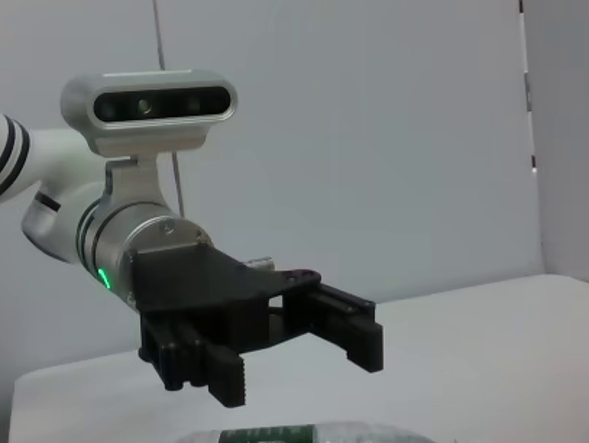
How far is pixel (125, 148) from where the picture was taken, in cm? Its depth is about 48.0 centimeters.
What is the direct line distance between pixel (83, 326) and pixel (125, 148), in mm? approx 464 millimeters
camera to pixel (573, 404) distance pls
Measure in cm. Looks like 66.0 centimeters.
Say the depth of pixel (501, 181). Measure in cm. 100.5 centimeters from the camera.
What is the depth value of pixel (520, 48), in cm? 98.3 centimeters or so.
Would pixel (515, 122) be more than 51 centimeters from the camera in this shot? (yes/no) Yes.
